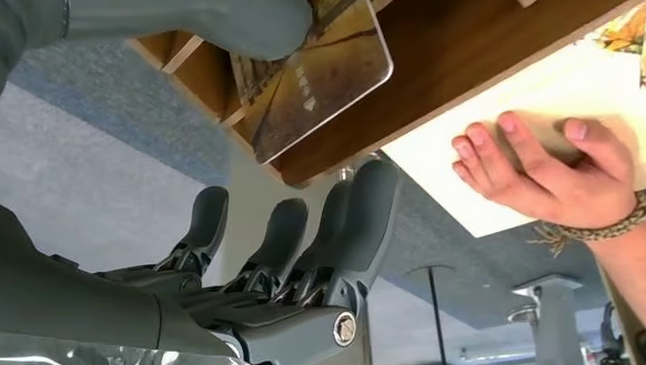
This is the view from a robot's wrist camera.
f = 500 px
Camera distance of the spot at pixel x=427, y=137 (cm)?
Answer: 38.7
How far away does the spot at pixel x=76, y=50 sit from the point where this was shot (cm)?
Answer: 121.8
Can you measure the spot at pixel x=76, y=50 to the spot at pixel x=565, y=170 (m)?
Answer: 1.203
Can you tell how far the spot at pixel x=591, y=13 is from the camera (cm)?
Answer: 11.3
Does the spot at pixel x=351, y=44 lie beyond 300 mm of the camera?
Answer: no
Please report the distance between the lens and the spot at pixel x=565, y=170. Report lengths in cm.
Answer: 36.4
